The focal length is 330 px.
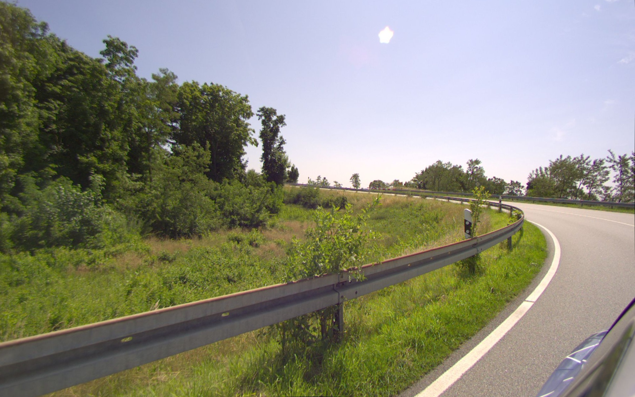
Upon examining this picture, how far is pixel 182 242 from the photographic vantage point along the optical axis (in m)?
21.3

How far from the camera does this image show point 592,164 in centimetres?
3745

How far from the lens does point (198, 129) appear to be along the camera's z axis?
39006 mm

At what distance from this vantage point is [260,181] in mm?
46134

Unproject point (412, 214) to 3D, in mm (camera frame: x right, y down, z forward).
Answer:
(11352, 2210, 37697)

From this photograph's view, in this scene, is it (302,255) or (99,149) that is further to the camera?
(99,149)

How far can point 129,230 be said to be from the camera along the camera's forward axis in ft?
70.5

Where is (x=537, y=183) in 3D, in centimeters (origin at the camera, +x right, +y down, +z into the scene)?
(3124, -153, 4565)

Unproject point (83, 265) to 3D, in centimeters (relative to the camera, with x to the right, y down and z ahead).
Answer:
(-1061, 315, 1513)

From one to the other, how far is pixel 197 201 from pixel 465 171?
5995cm

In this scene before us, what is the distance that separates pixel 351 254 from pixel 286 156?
35.7 m

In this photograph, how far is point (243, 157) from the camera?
4987 centimetres

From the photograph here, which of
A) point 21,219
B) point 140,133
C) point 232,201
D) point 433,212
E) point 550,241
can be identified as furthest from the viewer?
point 140,133

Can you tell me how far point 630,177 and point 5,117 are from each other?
53023 mm

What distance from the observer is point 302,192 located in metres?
74.0

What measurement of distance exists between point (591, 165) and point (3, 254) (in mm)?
52231

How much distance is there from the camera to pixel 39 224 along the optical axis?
680 inches

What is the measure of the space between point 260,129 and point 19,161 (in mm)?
38476

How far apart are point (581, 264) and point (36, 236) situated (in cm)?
2253

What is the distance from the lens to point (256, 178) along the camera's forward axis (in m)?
46.6

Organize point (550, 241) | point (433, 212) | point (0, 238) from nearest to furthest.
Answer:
point (550, 241), point (0, 238), point (433, 212)

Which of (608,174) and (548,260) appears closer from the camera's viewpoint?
(548,260)
